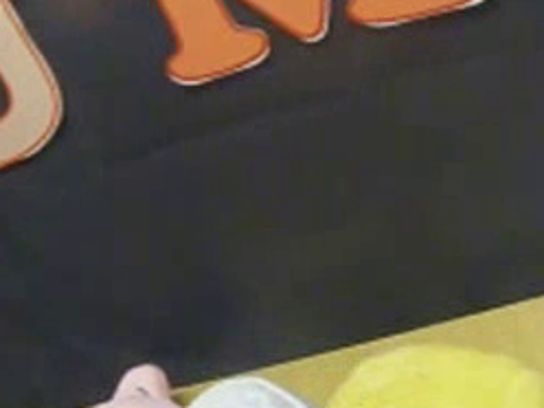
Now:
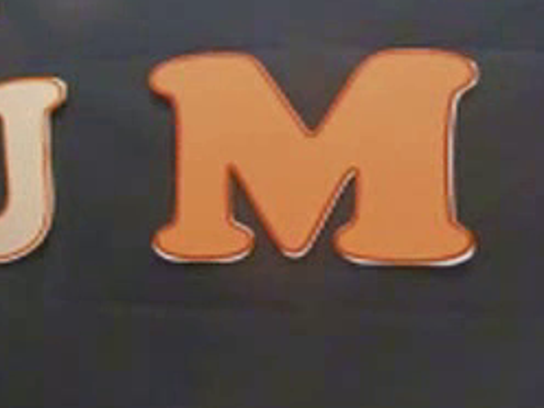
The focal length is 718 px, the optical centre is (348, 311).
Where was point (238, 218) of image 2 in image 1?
[241, 22]
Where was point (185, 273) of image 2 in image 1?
[215, 92]
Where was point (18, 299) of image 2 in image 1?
[65, 184]
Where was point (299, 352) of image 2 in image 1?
[365, 125]
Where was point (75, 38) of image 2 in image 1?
out of view
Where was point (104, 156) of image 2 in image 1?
[80, 15]
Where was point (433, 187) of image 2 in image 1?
out of view
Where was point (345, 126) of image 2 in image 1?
out of view
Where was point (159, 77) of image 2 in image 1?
out of view
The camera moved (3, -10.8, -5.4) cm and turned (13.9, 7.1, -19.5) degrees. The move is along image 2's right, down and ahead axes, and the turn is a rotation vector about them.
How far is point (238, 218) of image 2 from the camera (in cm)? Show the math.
In image 1: (241, 22)
Lens distortion: too large to triangulate
Depth ≈ 89.8 cm
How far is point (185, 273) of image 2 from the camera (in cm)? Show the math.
In image 1: (215, 92)
Lens distortion: too large to triangulate
Depth ≈ 91.7 cm
